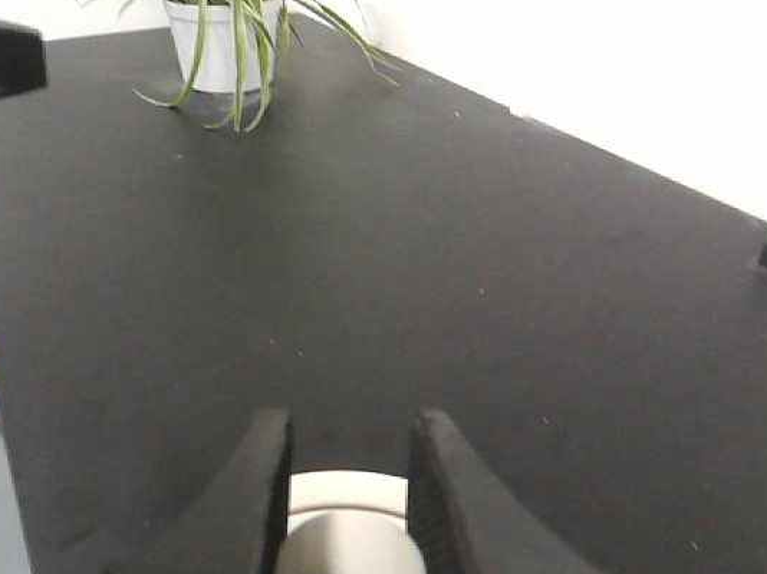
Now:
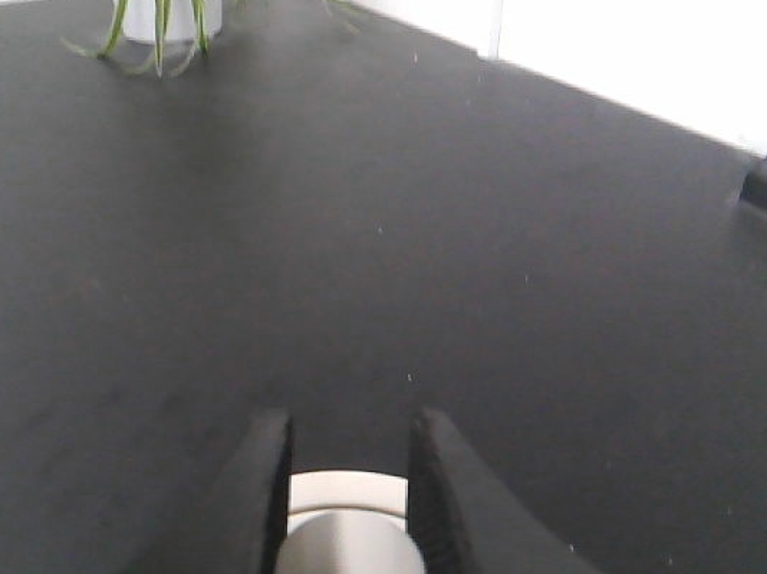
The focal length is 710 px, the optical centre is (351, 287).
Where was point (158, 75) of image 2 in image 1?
[236, 131]
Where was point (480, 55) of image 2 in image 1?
[513, 113]
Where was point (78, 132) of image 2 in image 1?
[188, 190]
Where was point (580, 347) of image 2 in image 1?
[663, 395]
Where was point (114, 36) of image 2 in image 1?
[187, 90]
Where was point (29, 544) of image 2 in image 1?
hidden
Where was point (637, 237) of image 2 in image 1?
[684, 298]
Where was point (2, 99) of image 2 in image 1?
[103, 153]
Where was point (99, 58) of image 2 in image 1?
[171, 109]
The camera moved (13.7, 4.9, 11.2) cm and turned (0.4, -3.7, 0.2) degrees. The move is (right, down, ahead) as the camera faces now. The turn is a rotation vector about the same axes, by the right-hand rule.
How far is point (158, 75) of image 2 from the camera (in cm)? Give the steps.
Match in image 1: (236, 131)
Lens distortion: small
Corrected for the turn = (236, 131) rotated by (-0.4, 3.7, -0.2) degrees = (282, 138)
Disparity in x = 282 - 158 = 124 px
Pixels from centre = 282 - 351 = -69 px
Depth = (focal length * move right - pixels from centre * move ahead) / disparity = (710 * 13.7 - (-69) * 11.2) / 124 = (9727 - (-772.8)) / 124 = 10499.8 / 124 = 84.7 cm
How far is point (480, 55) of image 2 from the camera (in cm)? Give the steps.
Match in image 1: (513, 113)
Lens distortion: small
Corrected for the turn = (513, 113) rotated by (-0.4, 3.7, -0.2) degrees = (561, 115)
Disparity in x = 561 - 480 = 81 px
Pixels from centre = 561 - 351 = 210 px
Depth = (focal length * move right - pixels from centre * move ahead) / disparity = (710 * 13.7 - 210 * 11.2) / 81 = (9727 - 2352) / 81 = 7375 / 81 = 91.0 cm
